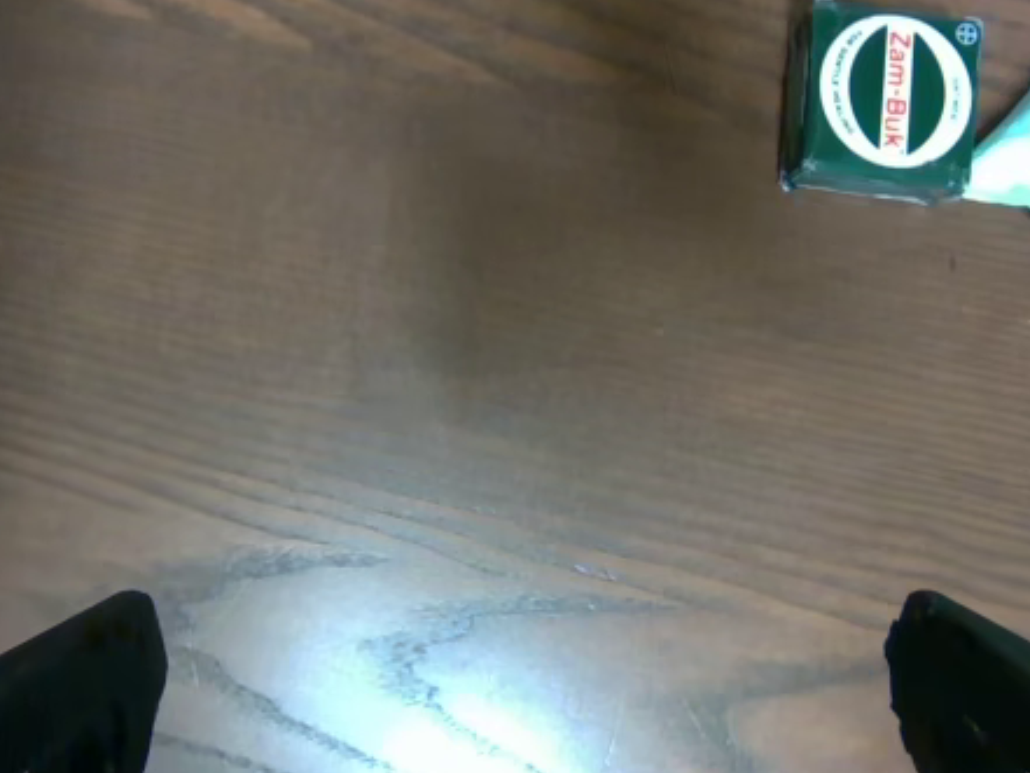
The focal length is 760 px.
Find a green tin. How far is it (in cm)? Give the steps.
Position in the image: (879, 99)
Edge pixels: (788, 90), (974, 109)
Apparent size = √((974 - 788)² + (109 - 90)²) = 187 px
Physical size ≈ 6.4 cm
Depth = focal length × physical size / apparent size = 760 × 6.4 / 187 = 26.0 cm
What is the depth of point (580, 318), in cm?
28.3
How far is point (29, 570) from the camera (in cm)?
27.3
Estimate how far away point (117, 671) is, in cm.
8.8
